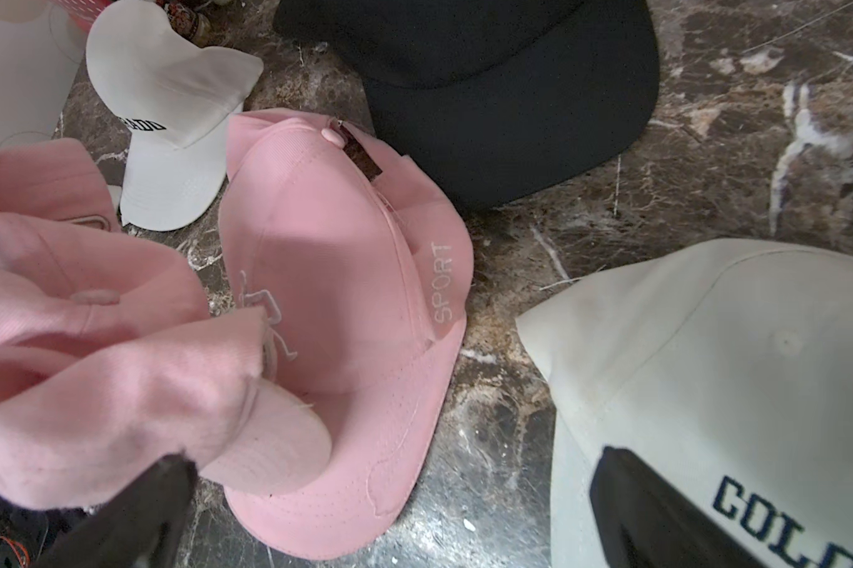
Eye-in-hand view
image from the wrist: is it up or down to get on the off-white cap near (170, 86)
Answer:
up
The gripper needs to line up with the off-white cap near (170, 86); what side-to-side move does that take?
Answer:
left 184 millimetres
